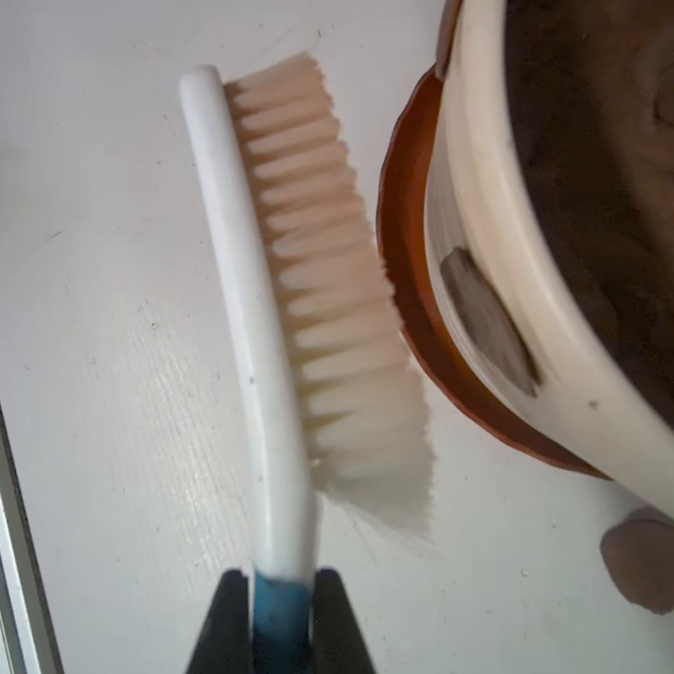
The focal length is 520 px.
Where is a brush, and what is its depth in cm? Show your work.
Pixel: (328, 378)
Opposite edges: (245, 416), (422, 398)
Span in the image = sqrt((422 - 245)**2 + (416 - 398)**2) = 178 px
Real span ~ 2.9 cm
Depth = focal length * real span / span in the image = 520 * 2.9 / 178 = 8.5 cm
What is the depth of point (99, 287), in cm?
30.2
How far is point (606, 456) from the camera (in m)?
0.10
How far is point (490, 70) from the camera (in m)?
0.10
